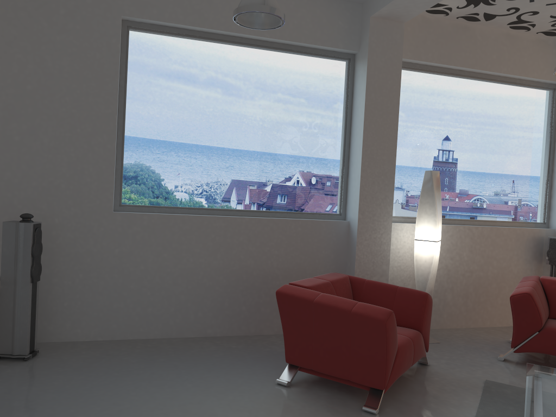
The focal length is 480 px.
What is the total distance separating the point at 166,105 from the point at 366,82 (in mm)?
2016

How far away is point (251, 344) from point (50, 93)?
9.62 feet

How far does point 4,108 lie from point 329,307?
3.23 m

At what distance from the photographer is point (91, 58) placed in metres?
4.35

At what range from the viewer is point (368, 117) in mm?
4948

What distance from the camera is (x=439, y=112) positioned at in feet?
18.3

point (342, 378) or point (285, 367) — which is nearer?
point (342, 378)

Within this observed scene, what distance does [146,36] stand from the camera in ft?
15.1

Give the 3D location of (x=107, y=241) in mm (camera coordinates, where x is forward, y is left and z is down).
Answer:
(4461, 1577, 309)

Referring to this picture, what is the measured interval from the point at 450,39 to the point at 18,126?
4.54 metres

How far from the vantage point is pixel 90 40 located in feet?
14.2

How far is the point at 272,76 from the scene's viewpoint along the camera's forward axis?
4973 millimetres

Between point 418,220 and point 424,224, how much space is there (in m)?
0.08

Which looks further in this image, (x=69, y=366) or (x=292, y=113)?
(x=292, y=113)

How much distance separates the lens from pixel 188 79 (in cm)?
473

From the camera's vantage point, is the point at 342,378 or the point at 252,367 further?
the point at 252,367

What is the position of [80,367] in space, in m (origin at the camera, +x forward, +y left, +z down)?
(3.80, 1.56, 1.26)

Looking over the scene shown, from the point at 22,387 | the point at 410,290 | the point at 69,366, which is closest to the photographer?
the point at 22,387

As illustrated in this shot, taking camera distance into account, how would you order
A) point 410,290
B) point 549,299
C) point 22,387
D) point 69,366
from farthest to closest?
point 549,299 → point 410,290 → point 69,366 → point 22,387

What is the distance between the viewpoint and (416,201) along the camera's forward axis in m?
5.53

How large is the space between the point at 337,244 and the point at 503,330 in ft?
7.57

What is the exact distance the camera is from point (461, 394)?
3.68 metres

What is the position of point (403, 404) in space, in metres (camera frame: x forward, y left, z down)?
(3.44, -0.90, 1.40)
